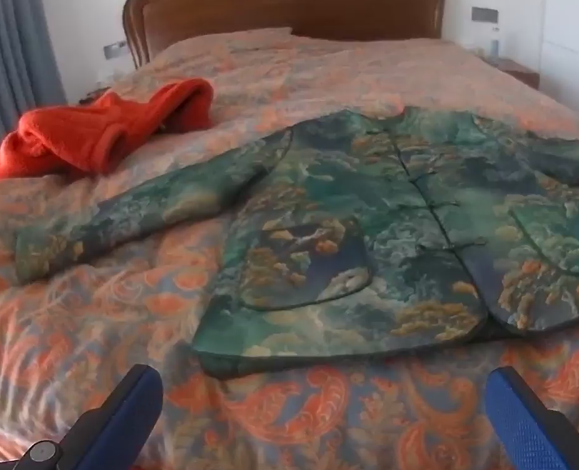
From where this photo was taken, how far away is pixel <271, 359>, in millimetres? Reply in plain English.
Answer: From where the picture was taken, pixel <271, 359> is about 310 mm away.
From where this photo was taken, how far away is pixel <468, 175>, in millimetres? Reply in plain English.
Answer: From where the picture was taken, pixel <468, 175> is about 525 mm away.
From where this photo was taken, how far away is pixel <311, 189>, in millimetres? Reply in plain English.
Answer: From where the picture was taken, pixel <311, 189> is about 542 mm away.
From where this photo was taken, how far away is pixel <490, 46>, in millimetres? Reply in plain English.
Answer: From where the picture was taken, pixel <490, 46> is about 1931 mm away.
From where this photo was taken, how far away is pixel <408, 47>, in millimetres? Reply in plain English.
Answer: From where the picture was taken, pixel <408, 47> is about 1592 mm away.
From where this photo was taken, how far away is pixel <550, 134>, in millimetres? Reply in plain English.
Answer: From where the picture was taken, pixel <550, 134> is about 662 mm away.
